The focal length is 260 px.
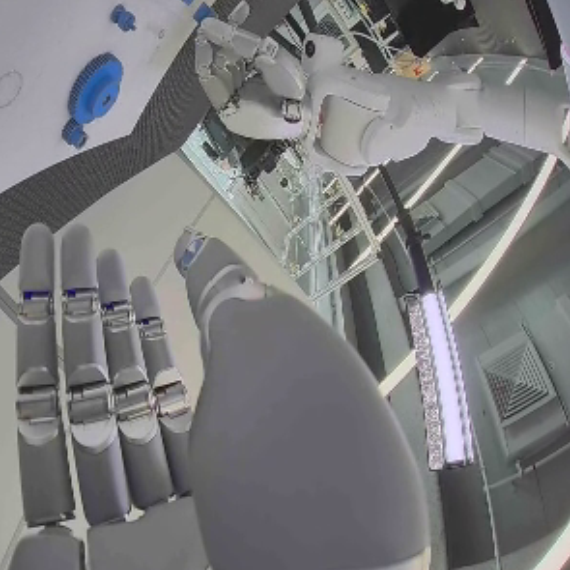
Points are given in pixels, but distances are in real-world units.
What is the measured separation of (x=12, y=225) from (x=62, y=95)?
142mm

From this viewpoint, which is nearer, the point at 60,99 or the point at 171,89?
the point at 60,99

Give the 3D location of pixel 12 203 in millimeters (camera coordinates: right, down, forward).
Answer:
(-267, -84, 167)

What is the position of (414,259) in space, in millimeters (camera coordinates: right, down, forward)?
(386, -68, 751)

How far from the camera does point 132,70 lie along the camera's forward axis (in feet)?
0.76

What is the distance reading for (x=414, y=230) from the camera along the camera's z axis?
2.542ft

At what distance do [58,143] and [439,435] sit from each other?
81.0 centimetres

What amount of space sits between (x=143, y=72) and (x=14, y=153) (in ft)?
0.59

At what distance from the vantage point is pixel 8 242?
0.19m

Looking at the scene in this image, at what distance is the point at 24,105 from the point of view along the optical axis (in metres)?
0.12

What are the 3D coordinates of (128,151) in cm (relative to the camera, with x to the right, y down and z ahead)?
(-27.3, -21.0, 40.7)

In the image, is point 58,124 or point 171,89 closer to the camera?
point 58,124

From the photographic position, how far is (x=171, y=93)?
0.39 meters

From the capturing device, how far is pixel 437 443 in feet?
1.77

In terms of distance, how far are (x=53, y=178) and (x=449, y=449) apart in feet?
2.75

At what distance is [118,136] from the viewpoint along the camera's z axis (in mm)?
321

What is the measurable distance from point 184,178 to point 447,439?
56.56 inches

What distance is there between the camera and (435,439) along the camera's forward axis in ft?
1.79

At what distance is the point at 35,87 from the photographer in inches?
4.60

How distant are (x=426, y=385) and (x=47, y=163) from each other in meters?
0.81
